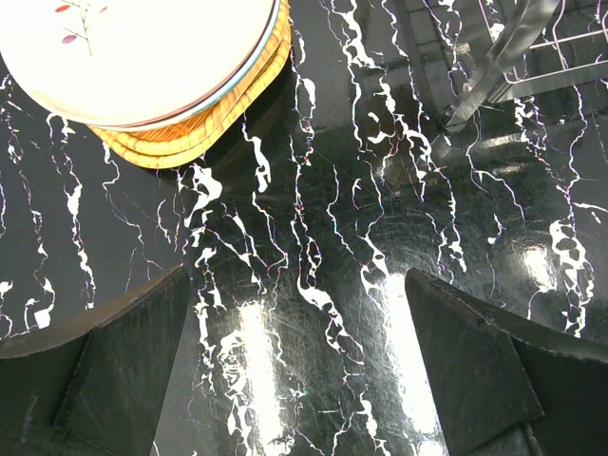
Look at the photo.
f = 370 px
<question>Seen in this image, does the gripper lie right or left of the dish rack at (558,56)?
1) left 2) right</question>
<answer>1)</answer>
<question>Identify the direction, left or right, in which the top plate at (110,62) must move to be horizontally centred in the picture.
1) left 2) right</question>
<answer>2)</answer>
<question>Does forward motion of 38 cm put the gripper's fingertips on the far side of the point level with the top plate at (110,62)?
1) Yes 2) No</question>
<answer>1)</answer>
<question>Moving the gripper 38 cm ahead, are its fingertips carried past the dish rack at (558,56)?
1) Yes 2) No</question>
<answer>1)</answer>
